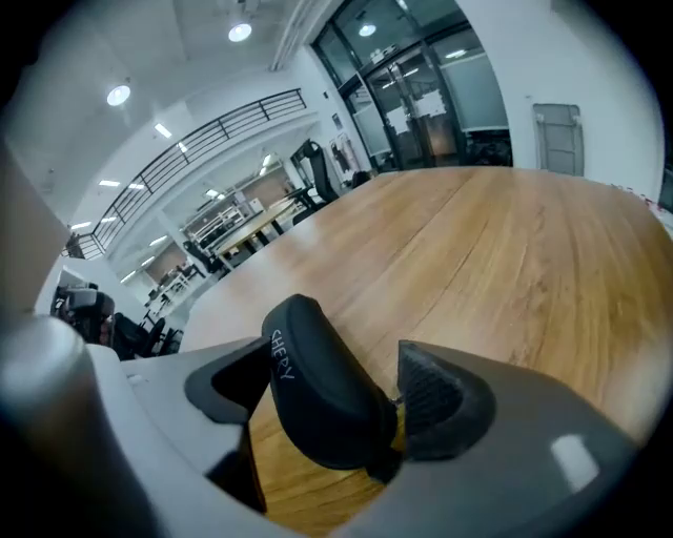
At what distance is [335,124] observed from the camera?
3349 millimetres

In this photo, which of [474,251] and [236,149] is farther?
[236,149]

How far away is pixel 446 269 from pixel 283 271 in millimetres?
277

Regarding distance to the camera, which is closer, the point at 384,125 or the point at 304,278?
the point at 304,278

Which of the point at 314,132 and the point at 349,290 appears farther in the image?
the point at 314,132

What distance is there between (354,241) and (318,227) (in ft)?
0.597

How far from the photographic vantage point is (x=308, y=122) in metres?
3.510

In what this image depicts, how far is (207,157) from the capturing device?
2.770 metres

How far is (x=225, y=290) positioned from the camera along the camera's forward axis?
1.269 ft

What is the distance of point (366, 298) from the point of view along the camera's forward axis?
0.560 feet

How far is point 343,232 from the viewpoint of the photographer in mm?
336

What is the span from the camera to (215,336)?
23.7cm

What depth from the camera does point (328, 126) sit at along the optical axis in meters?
3.575

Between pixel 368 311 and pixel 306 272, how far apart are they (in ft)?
0.477

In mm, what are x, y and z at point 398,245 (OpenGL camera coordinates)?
(92, 27, -220)

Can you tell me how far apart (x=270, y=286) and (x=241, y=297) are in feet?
0.284

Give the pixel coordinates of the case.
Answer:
(315, 361)

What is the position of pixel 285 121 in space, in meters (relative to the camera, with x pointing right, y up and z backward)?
(-1.266, 3.712, -3.227)
